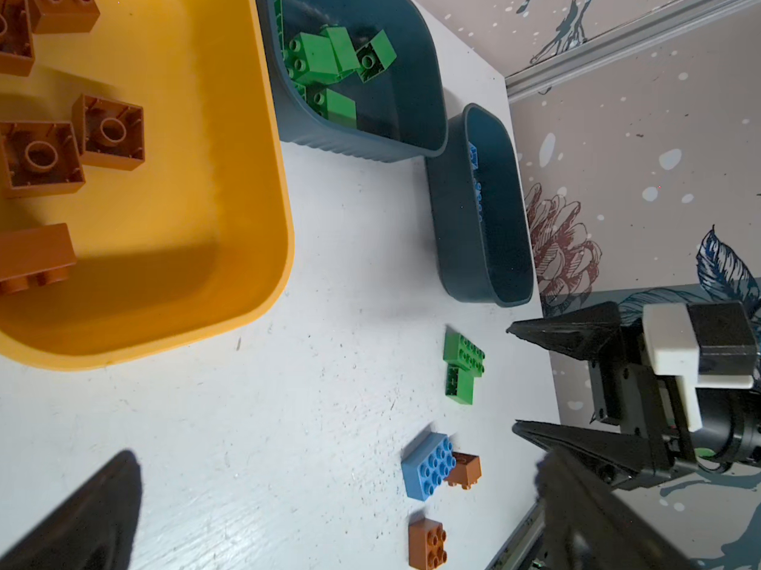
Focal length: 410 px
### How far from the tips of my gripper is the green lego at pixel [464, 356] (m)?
0.432

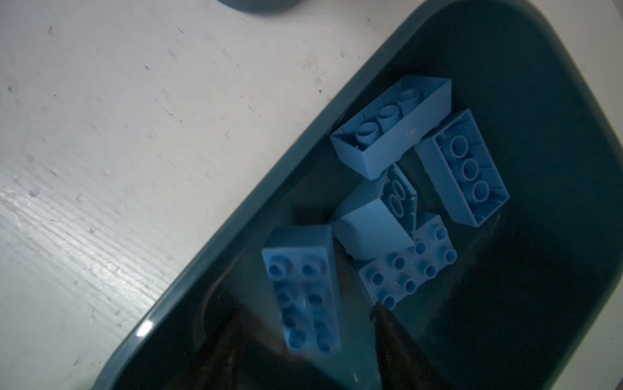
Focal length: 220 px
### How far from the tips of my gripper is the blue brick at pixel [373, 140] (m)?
0.088

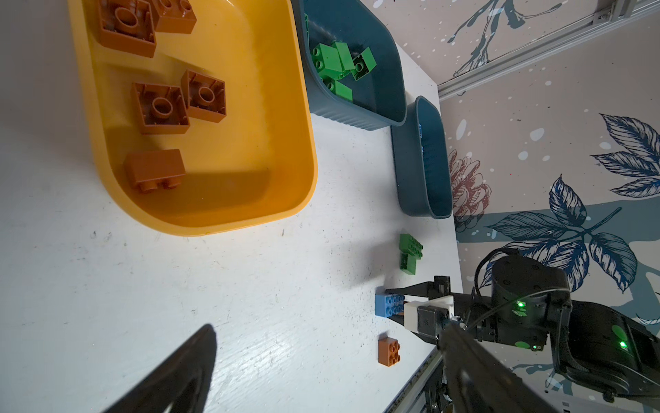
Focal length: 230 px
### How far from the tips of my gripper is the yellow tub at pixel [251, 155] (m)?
0.206

